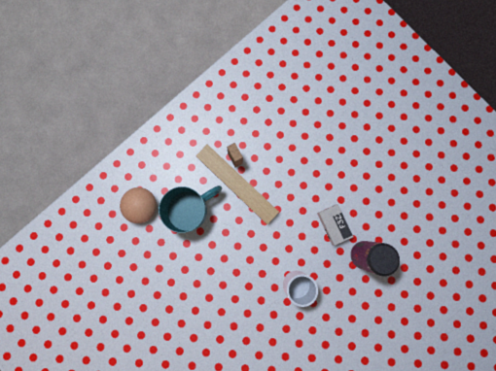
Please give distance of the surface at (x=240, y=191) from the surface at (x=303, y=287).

21.3 cm

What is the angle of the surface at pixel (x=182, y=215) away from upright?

90°

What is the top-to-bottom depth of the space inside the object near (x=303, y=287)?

8.0 cm

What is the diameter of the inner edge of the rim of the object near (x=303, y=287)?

4.7 cm

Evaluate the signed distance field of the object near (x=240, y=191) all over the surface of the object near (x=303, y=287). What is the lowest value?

9.8 cm

